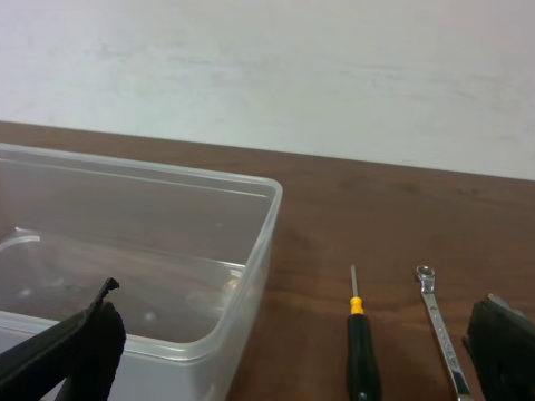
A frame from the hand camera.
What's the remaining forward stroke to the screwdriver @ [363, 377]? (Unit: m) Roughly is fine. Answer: 0.11 m.
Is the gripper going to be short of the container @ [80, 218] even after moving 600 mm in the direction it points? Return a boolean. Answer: False
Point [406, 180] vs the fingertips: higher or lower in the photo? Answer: Higher.
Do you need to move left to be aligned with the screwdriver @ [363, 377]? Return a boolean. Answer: False
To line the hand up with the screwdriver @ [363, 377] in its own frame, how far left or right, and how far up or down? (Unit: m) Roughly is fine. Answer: Right 0.05 m and down 0.15 m.
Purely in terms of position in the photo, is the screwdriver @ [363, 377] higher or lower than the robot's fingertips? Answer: Lower.
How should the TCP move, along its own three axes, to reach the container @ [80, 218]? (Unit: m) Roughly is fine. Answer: Left 0.21 m, down 0.10 m and forward 0.25 m.
